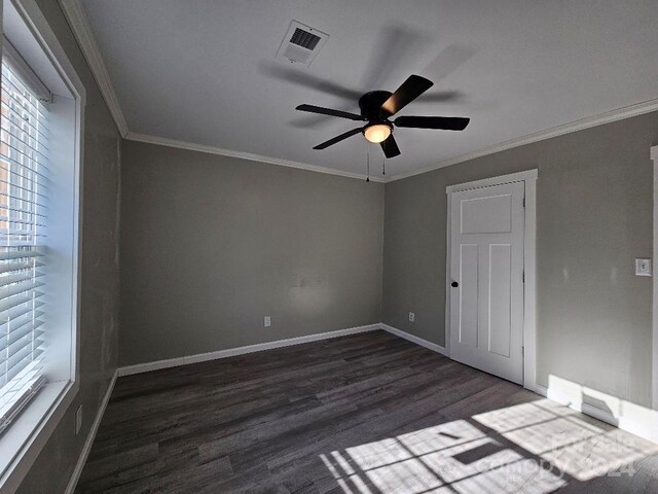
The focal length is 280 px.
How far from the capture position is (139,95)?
7.15 feet

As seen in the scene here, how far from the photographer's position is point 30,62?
1.21 metres

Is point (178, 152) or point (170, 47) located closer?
point (170, 47)

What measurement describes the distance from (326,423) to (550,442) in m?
1.65

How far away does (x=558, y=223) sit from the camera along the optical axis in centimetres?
263

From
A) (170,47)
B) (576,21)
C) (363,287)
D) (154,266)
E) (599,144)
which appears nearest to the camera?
(576,21)

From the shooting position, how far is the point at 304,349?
3713 mm

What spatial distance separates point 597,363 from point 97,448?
153 inches

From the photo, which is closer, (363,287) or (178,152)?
(178,152)

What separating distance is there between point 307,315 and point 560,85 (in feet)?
11.5

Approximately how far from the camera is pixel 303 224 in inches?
155

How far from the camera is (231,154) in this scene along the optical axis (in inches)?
135

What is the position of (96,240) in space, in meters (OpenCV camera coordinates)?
(-1.57, -0.05, 1.89)

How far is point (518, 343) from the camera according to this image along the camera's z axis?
289cm

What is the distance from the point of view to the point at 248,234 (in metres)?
3.56

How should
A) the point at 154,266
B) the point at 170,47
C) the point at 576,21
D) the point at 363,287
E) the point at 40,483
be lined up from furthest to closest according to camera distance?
the point at 363,287 → the point at 154,266 → the point at 170,47 → the point at 576,21 → the point at 40,483

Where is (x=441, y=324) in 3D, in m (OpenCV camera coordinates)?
(1.48, 1.02, 3.67)

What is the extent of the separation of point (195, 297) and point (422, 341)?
119 inches

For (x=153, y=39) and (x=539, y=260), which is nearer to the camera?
(x=153, y=39)

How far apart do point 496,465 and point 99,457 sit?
2.56 meters

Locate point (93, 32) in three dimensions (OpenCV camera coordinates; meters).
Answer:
(-1.29, -1.17, 1.53)

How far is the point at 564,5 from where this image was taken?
132 cm

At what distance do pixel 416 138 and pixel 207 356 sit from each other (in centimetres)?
340
